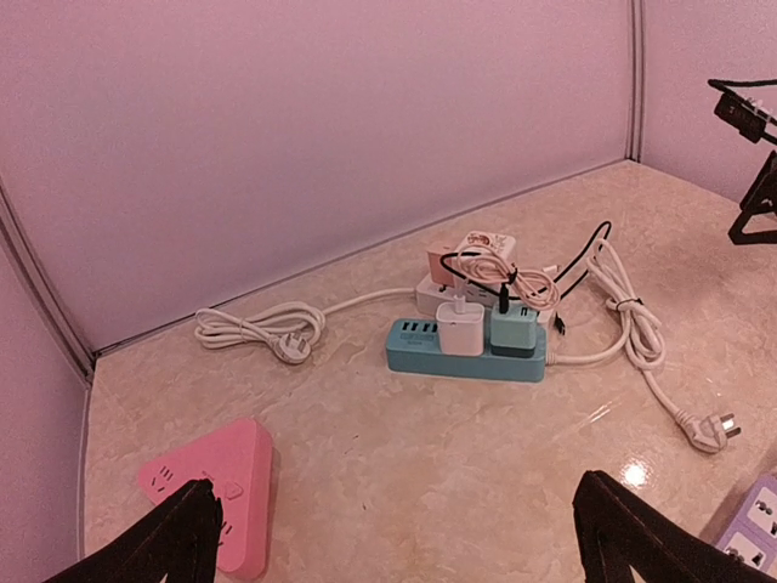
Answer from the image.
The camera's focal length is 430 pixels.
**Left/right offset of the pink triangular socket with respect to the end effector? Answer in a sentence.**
With respect to the gripper tips, the lateral displacement of the pink triangular socket is 128 mm left.

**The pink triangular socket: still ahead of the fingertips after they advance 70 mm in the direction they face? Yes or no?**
yes

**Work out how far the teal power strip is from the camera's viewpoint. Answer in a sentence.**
Looking through the camera, the teal power strip is about 422 mm away.

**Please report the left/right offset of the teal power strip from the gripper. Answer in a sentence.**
Laterally, the teal power strip lies away from the gripper tips by 25 mm right.

